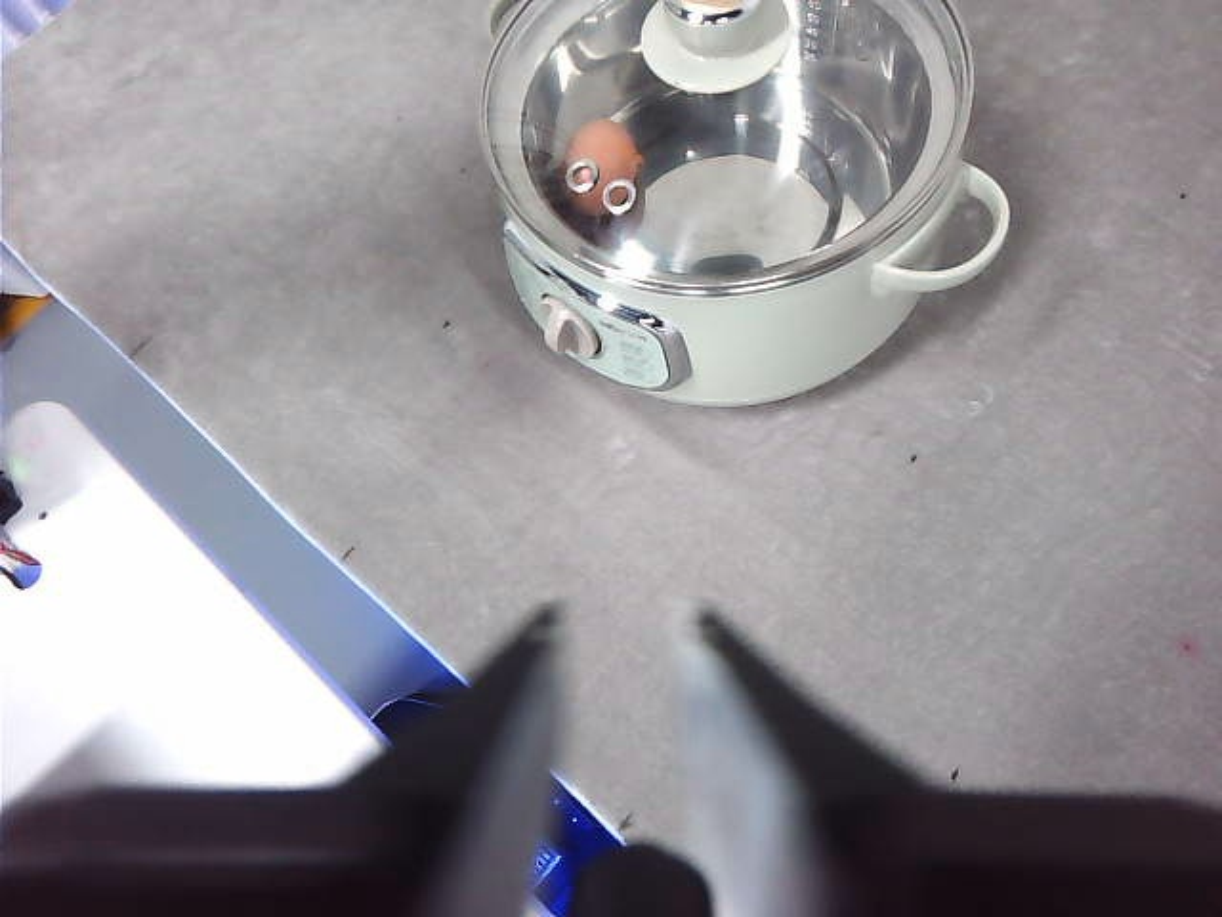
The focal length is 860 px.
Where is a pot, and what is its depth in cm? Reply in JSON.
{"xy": [745, 325], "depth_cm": 40.4}
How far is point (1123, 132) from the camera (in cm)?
54.4
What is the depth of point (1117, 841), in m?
0.055
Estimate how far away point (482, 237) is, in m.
0.578
